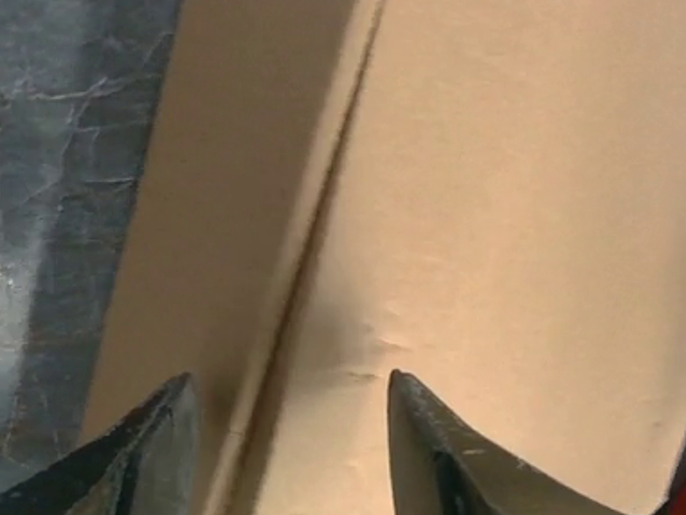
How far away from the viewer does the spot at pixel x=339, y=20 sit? 13.1 centimetres.
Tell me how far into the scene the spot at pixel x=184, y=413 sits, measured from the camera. 12.3 centimetres.
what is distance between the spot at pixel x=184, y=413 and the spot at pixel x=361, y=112 6.4 centimetres.
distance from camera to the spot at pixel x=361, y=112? 13.3 centimetres.
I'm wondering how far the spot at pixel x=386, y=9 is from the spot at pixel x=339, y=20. 0.9 centimetres.
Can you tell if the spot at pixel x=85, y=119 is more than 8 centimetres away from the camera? Yes.
